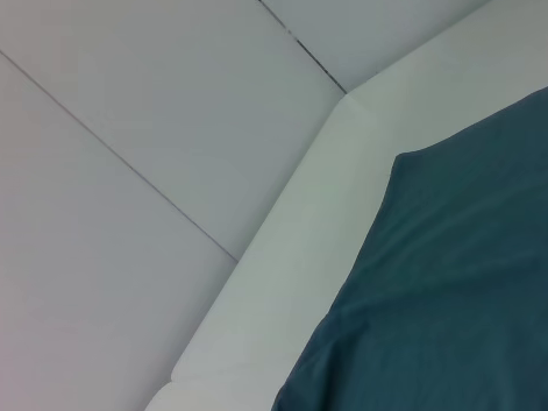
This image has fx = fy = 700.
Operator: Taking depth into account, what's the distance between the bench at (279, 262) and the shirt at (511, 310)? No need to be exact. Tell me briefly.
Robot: About 45 cm, straight-line.
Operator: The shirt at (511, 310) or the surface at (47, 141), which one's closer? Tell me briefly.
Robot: The shirt at (511, 310), it seems.
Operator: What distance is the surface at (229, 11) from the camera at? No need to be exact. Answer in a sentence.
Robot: I'd estimate 112 cm.
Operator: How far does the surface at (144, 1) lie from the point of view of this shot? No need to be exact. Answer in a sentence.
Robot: That's 103 cm.
